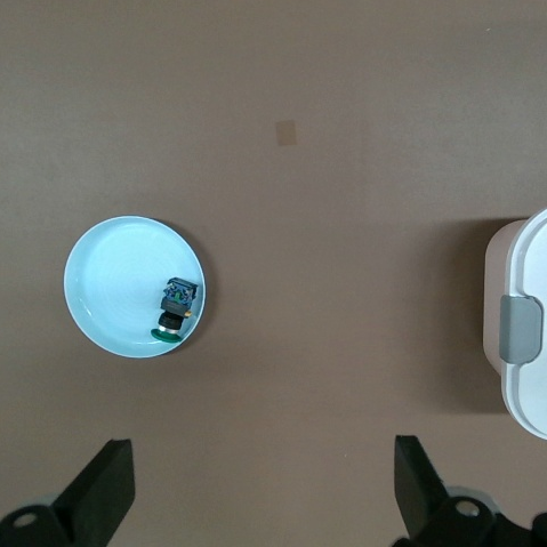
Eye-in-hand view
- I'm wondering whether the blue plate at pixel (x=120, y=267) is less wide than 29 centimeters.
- Yep
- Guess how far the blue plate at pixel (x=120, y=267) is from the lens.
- About 579 millimeters
